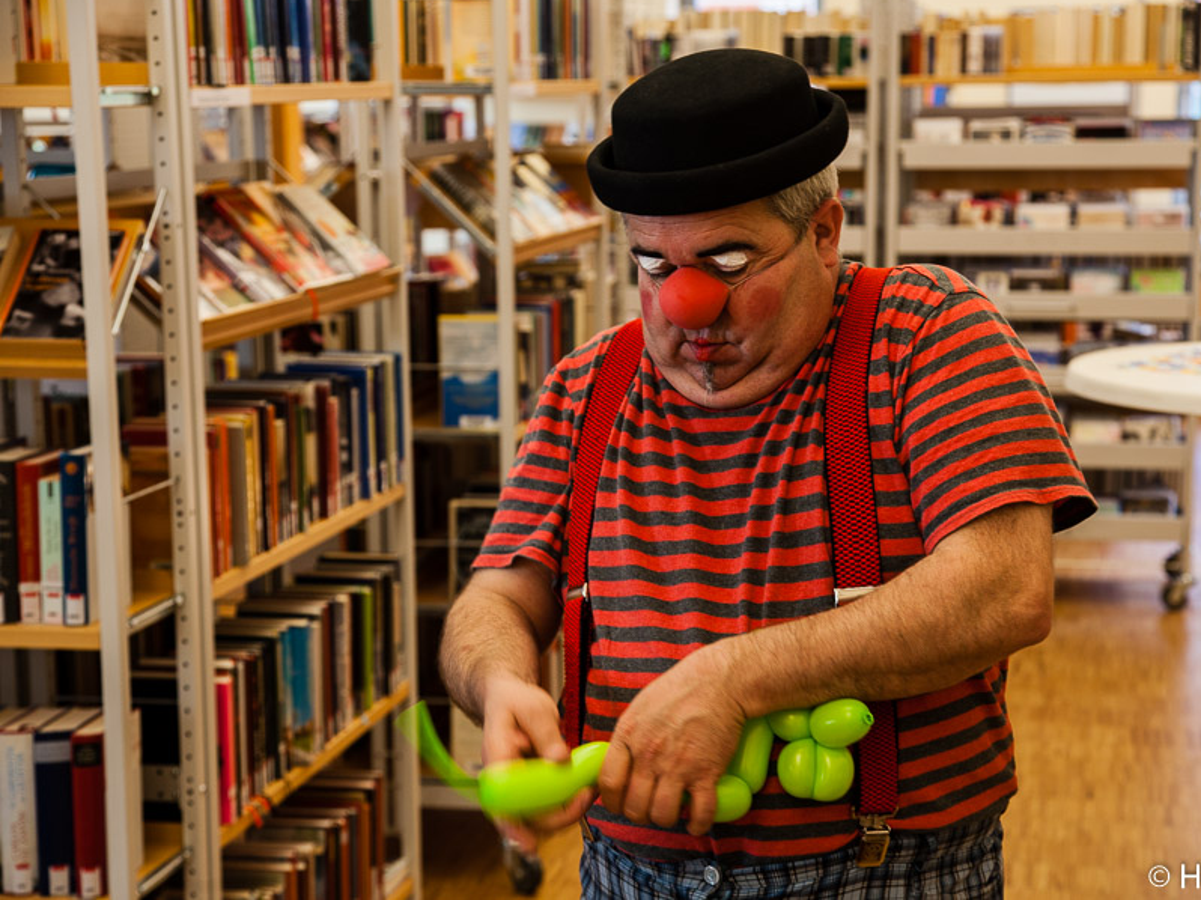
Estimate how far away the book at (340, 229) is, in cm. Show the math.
Opposite edges: (291, 184), (376, 271)
Physical size: about 21.4 cm
Size in the image = sqrt((376 - 291)^2 + (271 - 184)^2) = 122 px
Focal length: about 1590 px
Depth = focal length * physical size / size in the image = 1590 * 21.4 / 122 = 278.9 cm
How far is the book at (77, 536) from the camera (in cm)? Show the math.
Opposite edges: (76, 449), (80, 624)
Physical size: about 23.1 cm
Size in the image = sqrt((80 - 76)^2 + (624 - 449)^2) = 175 px
Depth = focal length * physical size / size in the image = 1590 * 23.1 / 175 = 209.9 cm
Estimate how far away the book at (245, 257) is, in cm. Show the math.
Opposite edges: (199, 198), (285, 296)
Physical size: about 19.8 cm
Size in the image = sqrt((285 - 199)^2 + (296 - 198)^2) = 130 px
Depth = focal length * physical size / size in the image = 1590 * 19.8 / 130 = 242.2 cm
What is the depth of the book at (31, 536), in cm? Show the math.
Opposite edges: (38, 455), (37, 622)
Physical size: about 22.2 cm
Size in the image = sqrt((38 - 37)^2 + (622 - 455)^2) = 167 px
Depth = focal length * physical size / size in the image = 1590 * 22.2 / 167 = 211.4 cm
